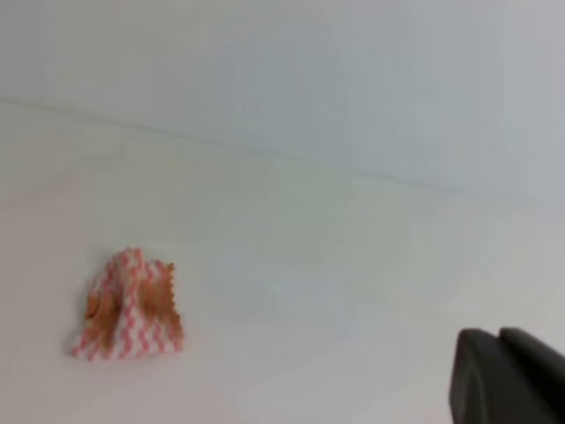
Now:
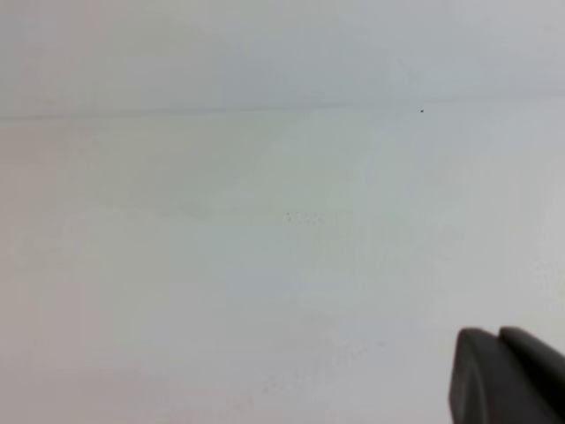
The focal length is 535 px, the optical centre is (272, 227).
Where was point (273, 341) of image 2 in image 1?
out of view
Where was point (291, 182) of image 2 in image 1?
[447, 310]
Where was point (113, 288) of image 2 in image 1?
[284, 372]
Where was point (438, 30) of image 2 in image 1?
out of view
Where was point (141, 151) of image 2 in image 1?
[328, 230]
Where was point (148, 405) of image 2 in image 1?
out of view
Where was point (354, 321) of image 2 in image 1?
out of view
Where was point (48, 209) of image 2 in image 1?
[249, 274]
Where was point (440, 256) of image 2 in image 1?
out of view
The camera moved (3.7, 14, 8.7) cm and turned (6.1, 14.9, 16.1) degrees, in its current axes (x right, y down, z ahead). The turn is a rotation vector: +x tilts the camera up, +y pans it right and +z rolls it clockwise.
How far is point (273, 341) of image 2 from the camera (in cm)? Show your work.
Match in image 1: out of view, so can't triangulate
Estimated depth ≈ 30.6 cm
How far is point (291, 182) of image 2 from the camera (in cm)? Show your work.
Match in image 1: (447, 310)
Lens distortion: small
Corrected for the turn = (447, 310) rotated by (-6.1, -14.9, -16.1) degrees = (328, 332)
Parallax in y = 332 - 182 = 150 px
Pixels from centre = 332 - 227 = 105 px
Depth = (focal length * move down - pixels from centre * move ahead) / parallax = (535 * 14 - 105 * 8.7) / 150 = (7490 - 913.5) / 150 = 6576.5 / 150 = 43.8 cm
